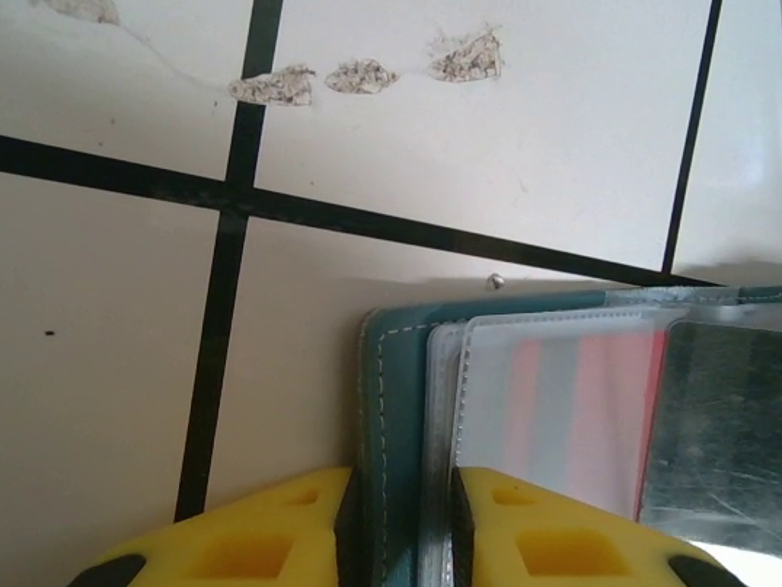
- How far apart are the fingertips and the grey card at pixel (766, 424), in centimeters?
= 8.4
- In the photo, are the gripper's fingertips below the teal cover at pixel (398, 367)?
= Yes
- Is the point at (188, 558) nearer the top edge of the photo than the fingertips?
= No
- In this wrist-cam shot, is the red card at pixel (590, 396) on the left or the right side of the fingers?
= right
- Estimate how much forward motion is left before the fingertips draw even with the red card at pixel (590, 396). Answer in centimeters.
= 2.1
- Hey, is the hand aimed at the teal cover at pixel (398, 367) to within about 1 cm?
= No
